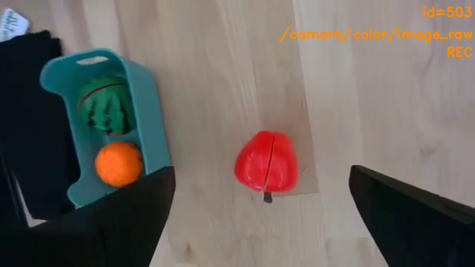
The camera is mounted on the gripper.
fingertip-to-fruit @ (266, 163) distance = 0.098m.
